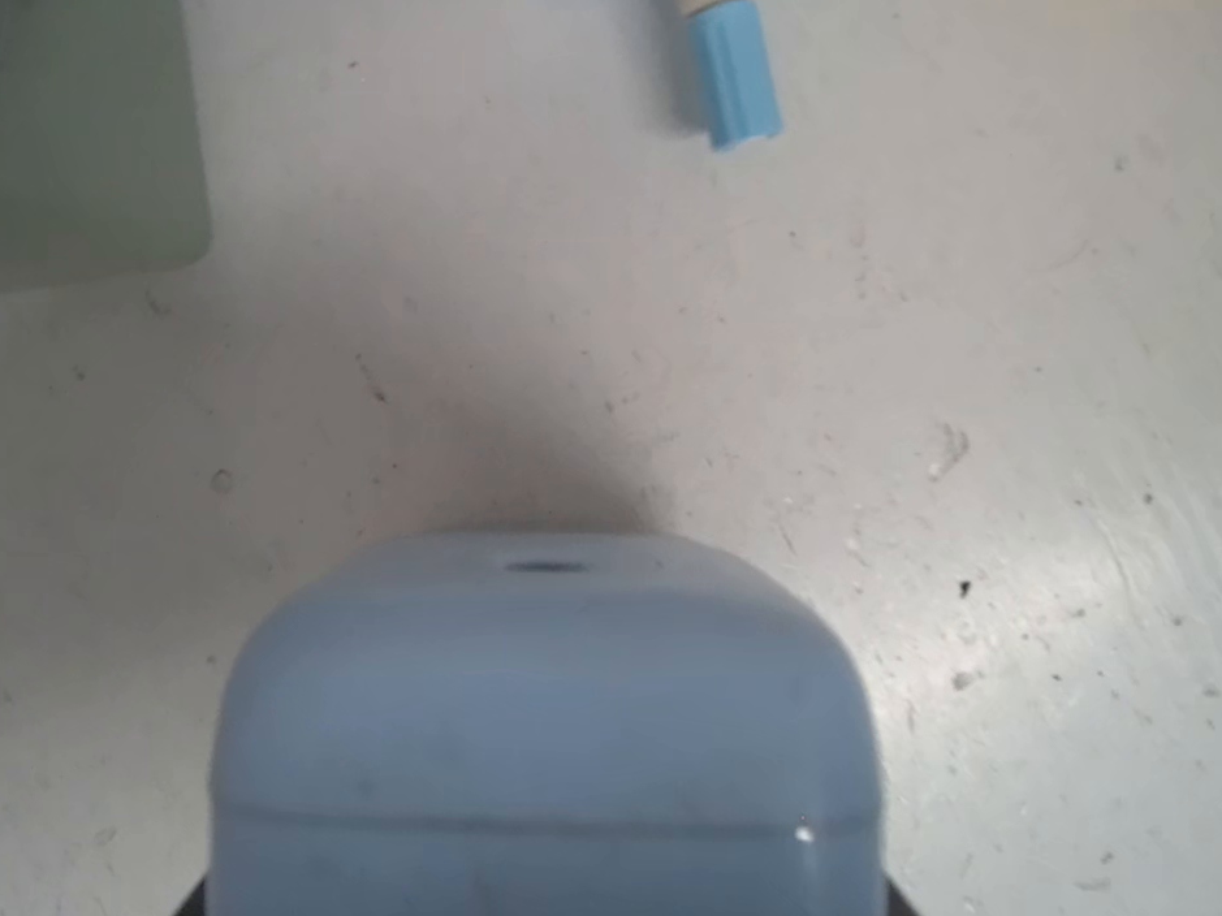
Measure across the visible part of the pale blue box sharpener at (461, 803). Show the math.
Physical span ~ 5.0 cm
Edges: (212, 803), (880, 803)
Span in the image = 880 - 212 = 668 px
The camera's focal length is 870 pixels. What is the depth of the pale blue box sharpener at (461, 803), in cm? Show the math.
Distance from the camera = focal length * physical span / span in the image = 870 * 5.0 / 668 = 6.5 cm
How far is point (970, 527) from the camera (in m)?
0.151
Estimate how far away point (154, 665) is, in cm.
15.4
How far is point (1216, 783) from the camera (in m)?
0.152
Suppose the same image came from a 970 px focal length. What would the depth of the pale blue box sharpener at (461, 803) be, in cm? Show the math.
Distance from the camera = focal length * physical span / span in the image = 970 * 5.0 / 668 = 7.3 cm
